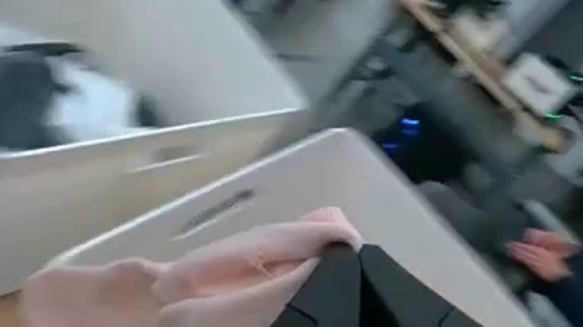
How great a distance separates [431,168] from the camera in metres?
2.645

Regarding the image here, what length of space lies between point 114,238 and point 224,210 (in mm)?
101

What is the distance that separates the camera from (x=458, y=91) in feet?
9.114

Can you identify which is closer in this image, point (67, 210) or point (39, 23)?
point (67, 210)

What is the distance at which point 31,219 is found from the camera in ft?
1.159

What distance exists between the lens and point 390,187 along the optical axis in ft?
1.488

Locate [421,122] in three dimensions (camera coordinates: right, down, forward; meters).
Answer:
(0.684, -0.212, 2.607)

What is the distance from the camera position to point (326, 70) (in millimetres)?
3433

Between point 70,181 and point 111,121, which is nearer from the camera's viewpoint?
point 70,181

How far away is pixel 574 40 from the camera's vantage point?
317.3 cm

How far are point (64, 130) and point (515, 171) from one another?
250.9cm

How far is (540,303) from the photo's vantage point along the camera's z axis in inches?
53.59

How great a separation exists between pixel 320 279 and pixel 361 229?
398 mm

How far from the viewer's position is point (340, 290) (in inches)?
3.09

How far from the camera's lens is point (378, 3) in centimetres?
397.6

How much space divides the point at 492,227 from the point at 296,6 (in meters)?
2.761

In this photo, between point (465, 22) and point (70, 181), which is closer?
point (70, 181)

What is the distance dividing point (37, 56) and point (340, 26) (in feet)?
12.623

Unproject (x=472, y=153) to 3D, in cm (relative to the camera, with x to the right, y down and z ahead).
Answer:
(93.8, -5.1, 255.5)

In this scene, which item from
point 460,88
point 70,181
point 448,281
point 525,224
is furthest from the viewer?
point 460,88

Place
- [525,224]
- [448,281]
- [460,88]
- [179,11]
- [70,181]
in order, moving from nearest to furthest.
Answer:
[70,181], [448,281], [179,11], [525,224], [460,88]

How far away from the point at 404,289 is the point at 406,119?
2.655 metres

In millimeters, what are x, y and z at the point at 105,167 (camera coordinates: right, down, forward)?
(-129, 3, 350)
